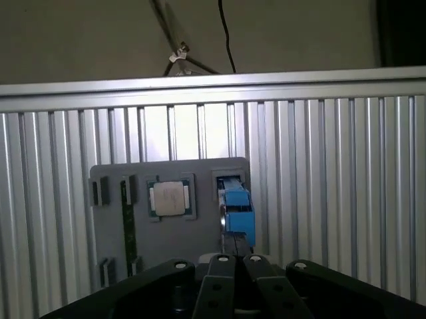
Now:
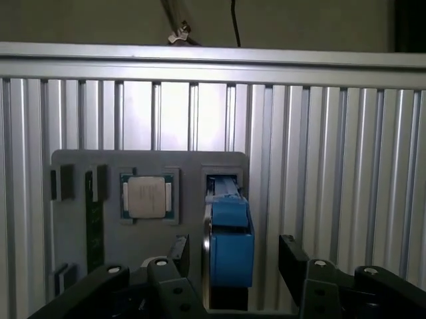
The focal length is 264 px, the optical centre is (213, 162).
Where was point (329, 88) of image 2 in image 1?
[309, 101]
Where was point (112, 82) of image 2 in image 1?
[135, 108]
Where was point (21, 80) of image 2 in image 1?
[62, 111]
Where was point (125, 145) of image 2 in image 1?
[148, 158]
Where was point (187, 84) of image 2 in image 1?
[195, 105]
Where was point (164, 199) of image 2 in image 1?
[183, 199]
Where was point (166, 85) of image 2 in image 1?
[178, 107]
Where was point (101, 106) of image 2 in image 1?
[127, 128]
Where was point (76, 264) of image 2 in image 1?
[114, 257]
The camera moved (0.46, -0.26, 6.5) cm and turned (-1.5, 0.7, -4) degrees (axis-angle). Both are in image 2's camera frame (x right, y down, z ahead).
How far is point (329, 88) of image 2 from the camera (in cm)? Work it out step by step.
Same point in image 1: (309, 101)
Lens distortion: small
With the camera's turn undone = (309, 101) rotated by (1.5, -0.7, 4) degrees = (310, 101)
Disparity in x = 310 - 329 = -19 px
Pixels from centre = 310 - 213 = 97 px
Depth = (focal length * move right - pixels from centre * move ahead) / disparity = (264 * 0.46 - 97 * 6.5) / (-19) = (121.44 - 630.5) / (-19) = -509.06 / (-19) = 26.8 cm
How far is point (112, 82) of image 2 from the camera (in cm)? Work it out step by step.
Same point in image 1: (135, 108)
Lens distortion: small
With the camera's turn undone = (135, 108) rotated by (1.5, -0.7, 4) degrees = (135, 95)
Disparity in x = 135 - 112 = 23 px
Pixels from centre = 135 - 213 = -78 px
Depth = (focal length * move right - pixels from centre * move ahead) / disparity = (264 * 0.46 - (-78) * 6.5) / 23 = (121.44 - (-507)) / 23 = 628.44 / 23 = 27.3 cm
